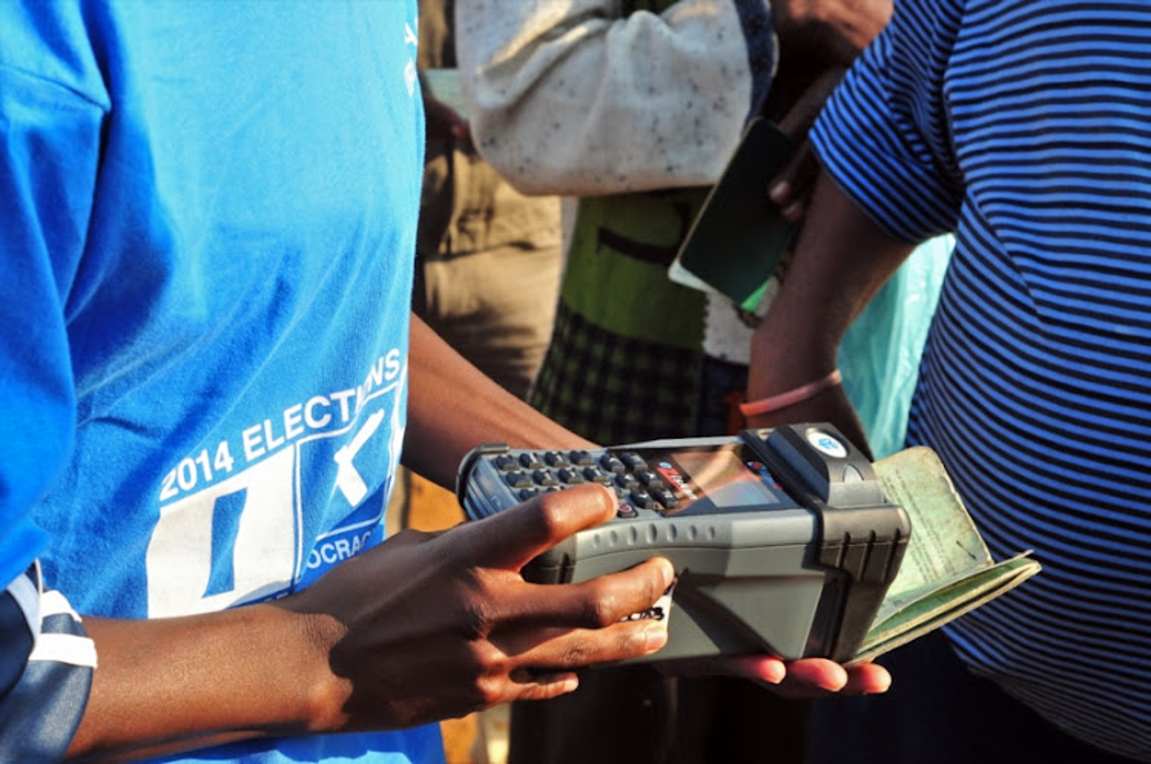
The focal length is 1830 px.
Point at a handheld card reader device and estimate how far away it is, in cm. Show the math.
Pixel: (723, 534)
Endpoints: (459, 479), (898, 568)
Apparent span = √((898 - 459)² + (568 - 479)²) = 448 px
Physical span ≈ 18.9 cm
Depth = focal length · physical span / apparent span = 1830 · 18.9 / 448 = 77.2 cm
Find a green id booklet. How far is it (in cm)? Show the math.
Pixel: (738, 223)
Endpoints: (717, 292), (771, 123)
Apparent span = √((771 - 717)² + (292 - 123)²) = 177 px
Physical span ≈ 11.8 cm
Depth = focal length · physical span / apparent span = 1830 · 11.8 / 177 = 122.0 cm
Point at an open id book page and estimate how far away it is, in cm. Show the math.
Pixel: (935, 556)
Endpoints: (933, 629), (935, 453)
Apparent span = √((935 - 933)² + (629 - 453)²) = 176 px
Physical span ≈ 8.2 cm
Depth = focal length · physical span / apparent span = 1830 · 8.2 / 176 = 85.3 cm
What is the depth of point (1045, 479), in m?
0.963
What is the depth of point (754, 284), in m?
1.232
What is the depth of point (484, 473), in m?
0.790
